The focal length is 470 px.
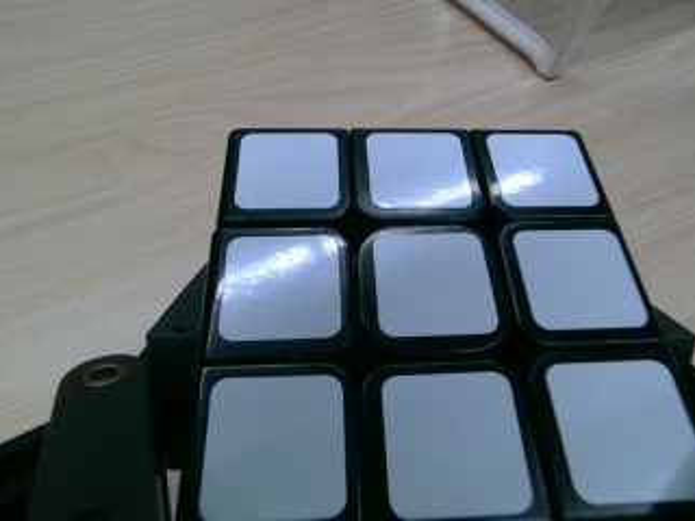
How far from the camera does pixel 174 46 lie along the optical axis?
0.715 ft

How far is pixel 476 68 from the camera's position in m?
0.215

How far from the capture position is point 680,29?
236 millimetres

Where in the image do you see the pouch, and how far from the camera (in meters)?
[546, 42], 0.224 meters

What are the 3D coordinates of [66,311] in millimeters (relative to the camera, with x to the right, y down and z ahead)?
(-86, 16, 144)

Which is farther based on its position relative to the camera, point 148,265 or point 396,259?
point 148,265

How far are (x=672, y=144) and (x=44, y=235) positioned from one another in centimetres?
24.0

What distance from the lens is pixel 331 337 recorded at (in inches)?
2.52

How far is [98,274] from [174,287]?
1.00 inches

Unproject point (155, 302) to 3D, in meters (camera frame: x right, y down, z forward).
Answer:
(-0.059, 0.013, 0.146)

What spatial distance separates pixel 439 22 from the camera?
0.234 m

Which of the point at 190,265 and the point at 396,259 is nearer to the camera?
the point at 396,259

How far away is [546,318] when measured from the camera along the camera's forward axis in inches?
2.58

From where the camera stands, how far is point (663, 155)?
18.6 cm

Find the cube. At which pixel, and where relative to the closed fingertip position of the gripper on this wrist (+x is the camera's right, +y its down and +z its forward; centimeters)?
(426,326), offset (0.0, 0.2, -4.9)

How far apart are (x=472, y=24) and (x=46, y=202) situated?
0.206 metres

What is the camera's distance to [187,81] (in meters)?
0.205

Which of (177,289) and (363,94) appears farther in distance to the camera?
(363,94)

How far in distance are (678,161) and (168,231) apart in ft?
0.645
